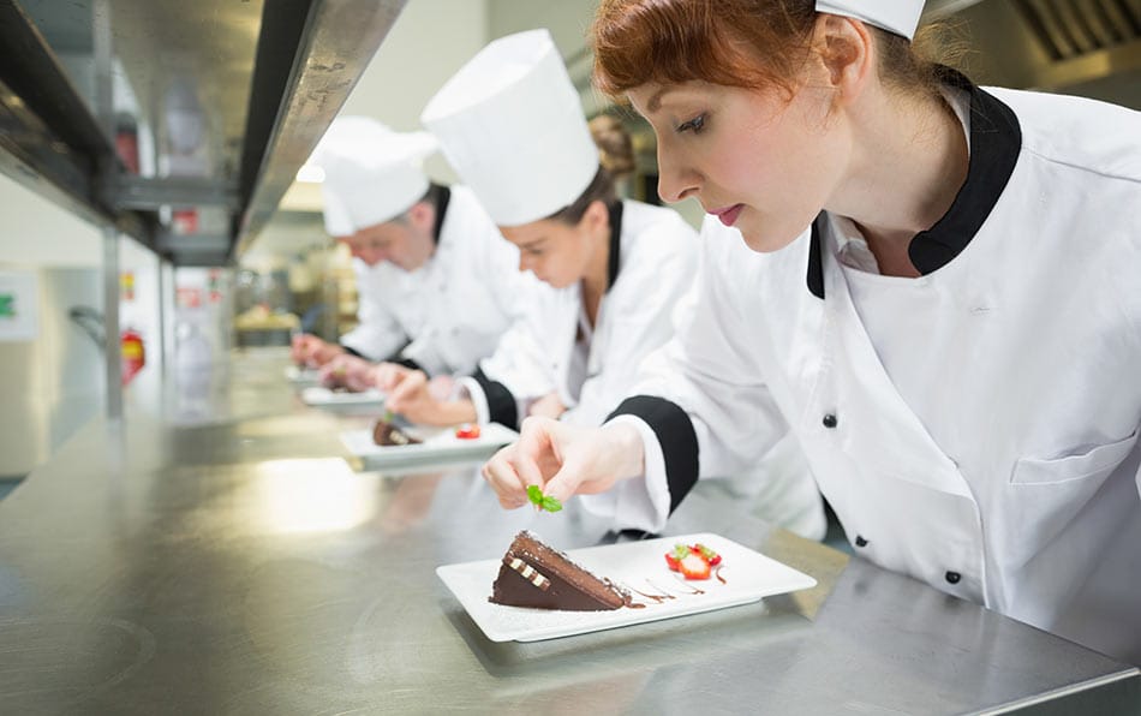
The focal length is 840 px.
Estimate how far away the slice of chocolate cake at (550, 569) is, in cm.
76.1
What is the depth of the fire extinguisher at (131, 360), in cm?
493.8
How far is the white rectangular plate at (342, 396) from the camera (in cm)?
238.9
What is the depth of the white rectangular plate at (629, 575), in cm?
82.0
